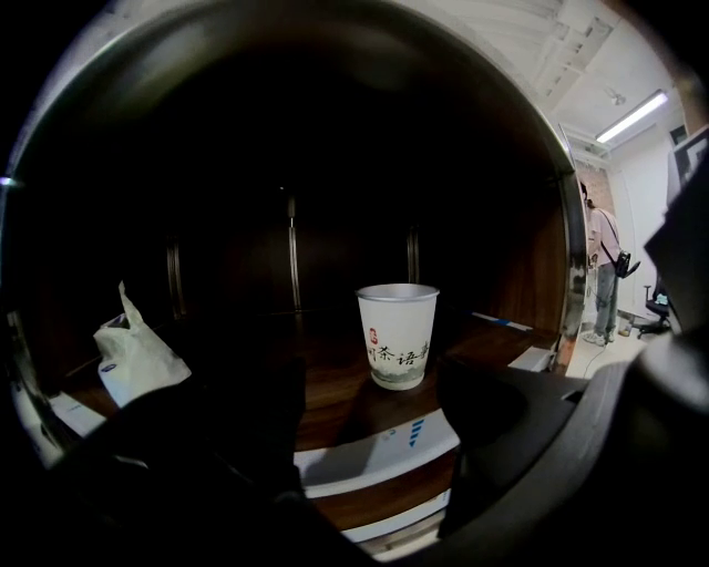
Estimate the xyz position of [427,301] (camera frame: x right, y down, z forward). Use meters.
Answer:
(0.048, 0.015, 0.117)

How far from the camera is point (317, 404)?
0.114 m

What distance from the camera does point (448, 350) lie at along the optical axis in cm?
18.4

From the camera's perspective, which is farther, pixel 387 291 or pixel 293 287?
pixel 293 287

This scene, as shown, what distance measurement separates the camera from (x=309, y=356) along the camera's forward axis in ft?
0.629

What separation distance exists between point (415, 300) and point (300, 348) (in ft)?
0.571

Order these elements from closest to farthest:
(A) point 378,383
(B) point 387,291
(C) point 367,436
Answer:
(C) point 367,436 < (A) point 378,383 < (B) point 387,291

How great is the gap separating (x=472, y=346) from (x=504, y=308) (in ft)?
0.433

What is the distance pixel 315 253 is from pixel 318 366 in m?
0.293

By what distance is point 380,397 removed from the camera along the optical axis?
122 millimetres

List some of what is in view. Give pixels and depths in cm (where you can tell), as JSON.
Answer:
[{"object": "white plastic bag", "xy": [134, 360]}, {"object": "paper cup", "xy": [396, 336], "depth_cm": 12.0}, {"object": "wooden shelf", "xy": [322, 389], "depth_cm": 13.3}]

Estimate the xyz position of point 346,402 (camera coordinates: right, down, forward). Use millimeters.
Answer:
(-12, 98, 117)

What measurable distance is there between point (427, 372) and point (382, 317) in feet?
0.288

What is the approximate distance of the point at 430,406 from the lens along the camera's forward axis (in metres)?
0.104

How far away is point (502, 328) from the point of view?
215 millimetres

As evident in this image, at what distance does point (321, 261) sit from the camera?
411mm

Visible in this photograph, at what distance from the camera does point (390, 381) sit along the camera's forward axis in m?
0.130

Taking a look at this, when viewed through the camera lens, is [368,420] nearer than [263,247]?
Yes
